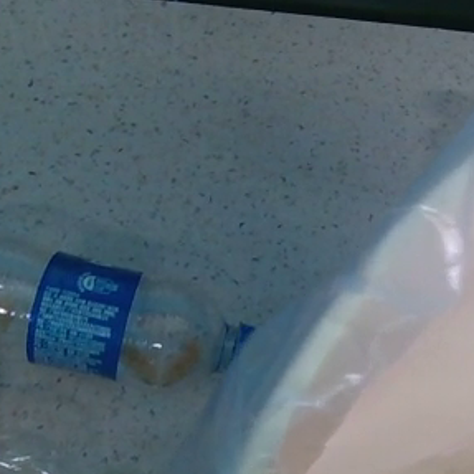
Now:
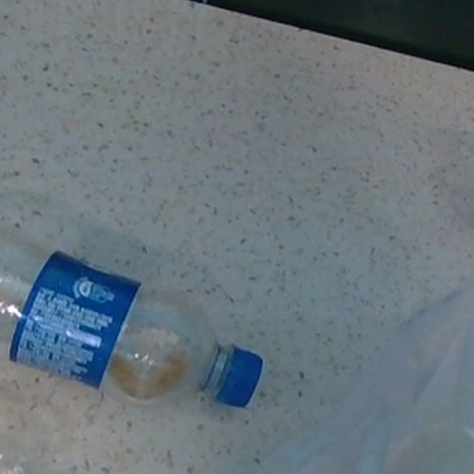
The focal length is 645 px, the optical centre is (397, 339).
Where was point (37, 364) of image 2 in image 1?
[54, 361]
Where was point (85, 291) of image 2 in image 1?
[89, 285]
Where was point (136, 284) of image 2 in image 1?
[138, 274]
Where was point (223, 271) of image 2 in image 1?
[225, 256]
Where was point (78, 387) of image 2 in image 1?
[98, 381]
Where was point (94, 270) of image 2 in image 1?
[96, 265]
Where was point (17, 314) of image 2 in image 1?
[28, 316]
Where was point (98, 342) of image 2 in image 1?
[108, 333]
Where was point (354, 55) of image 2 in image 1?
[329, 30]
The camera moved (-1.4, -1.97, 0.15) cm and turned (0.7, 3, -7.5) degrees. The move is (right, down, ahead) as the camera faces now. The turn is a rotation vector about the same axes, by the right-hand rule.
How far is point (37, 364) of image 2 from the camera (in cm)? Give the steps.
Match in image 1: (54, 361)
Lens distortion: too large to triangulate
Depth by eye ≈ 29.8 cm
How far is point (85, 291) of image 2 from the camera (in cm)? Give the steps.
Match in image 1: (89, 285)
Lens distortion: small
Without the rotation = (89, 285) rotated by (-0.7, -3, 7.5) degrees = (57, 249)
Shift in y = 249 - 291 = -42 px
Pixels from centre = 249 - 339 = -90 px
Depth = (focal length * move down - pixels from centre * move ahead) / shift = (645 * (-1.97) - (-90) * 0.15) / (-42) = (-1270.65 - (-13.5)) / (-42) = -1257.15 / (-42) = 29.9 cm
